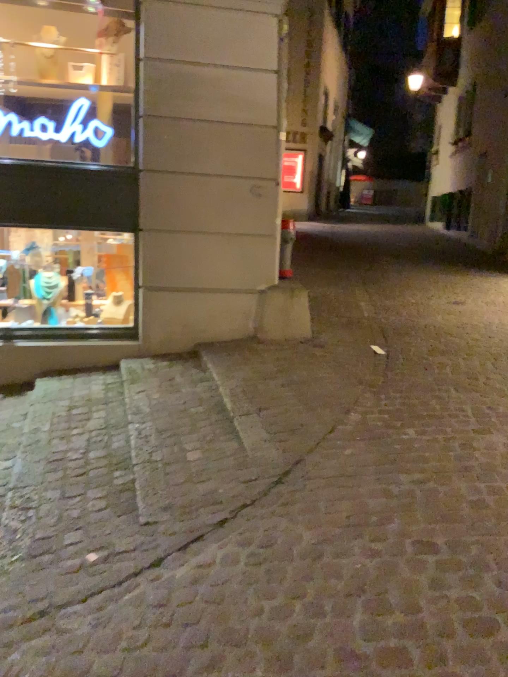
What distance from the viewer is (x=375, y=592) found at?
1.94 meters

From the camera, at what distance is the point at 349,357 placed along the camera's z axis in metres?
4.39

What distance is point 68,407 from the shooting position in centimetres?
389

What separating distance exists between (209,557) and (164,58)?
374 centimetres

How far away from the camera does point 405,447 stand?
9.81 feet

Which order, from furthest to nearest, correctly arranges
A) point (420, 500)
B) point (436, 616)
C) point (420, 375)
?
point (420, 375) → point (420, 500) → point (436, 616)

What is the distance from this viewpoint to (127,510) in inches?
103

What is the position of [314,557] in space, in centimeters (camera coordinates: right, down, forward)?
(24, 87, 215)

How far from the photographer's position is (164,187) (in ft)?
15.0

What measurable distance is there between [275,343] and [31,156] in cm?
244

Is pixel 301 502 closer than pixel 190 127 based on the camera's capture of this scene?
Yes

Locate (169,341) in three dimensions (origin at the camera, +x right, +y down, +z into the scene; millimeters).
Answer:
(-713, 86, 4797)

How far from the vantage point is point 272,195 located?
4.77 m

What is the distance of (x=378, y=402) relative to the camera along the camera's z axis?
3607 mm

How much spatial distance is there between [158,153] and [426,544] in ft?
11.6

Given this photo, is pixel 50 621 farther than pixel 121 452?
No

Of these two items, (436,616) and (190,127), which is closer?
(436,616)

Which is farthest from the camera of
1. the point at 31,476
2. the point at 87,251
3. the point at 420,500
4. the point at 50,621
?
the point at 87,251

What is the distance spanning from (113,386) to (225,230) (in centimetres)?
159

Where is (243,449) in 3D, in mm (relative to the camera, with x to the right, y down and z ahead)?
(-53, 653, 3102)

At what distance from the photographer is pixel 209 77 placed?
4.45 metres

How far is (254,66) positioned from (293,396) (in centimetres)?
268

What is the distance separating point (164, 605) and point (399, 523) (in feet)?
3.25
